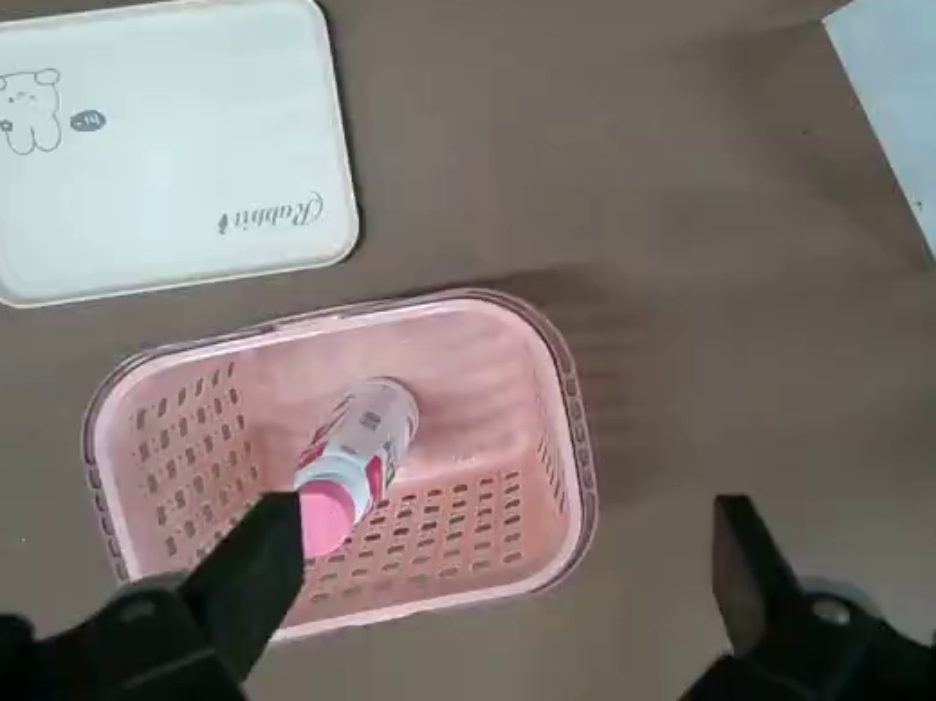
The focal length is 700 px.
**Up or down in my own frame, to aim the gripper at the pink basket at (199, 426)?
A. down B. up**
A

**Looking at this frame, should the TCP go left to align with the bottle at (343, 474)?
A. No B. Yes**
B

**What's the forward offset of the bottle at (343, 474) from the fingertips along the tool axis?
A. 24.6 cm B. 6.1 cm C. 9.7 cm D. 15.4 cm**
A

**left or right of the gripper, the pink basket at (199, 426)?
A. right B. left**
B

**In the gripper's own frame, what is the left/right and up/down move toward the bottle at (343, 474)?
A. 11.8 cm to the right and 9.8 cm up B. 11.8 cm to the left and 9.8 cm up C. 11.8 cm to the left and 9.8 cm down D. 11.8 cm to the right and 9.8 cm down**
C

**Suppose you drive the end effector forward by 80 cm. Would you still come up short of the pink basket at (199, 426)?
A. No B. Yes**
A

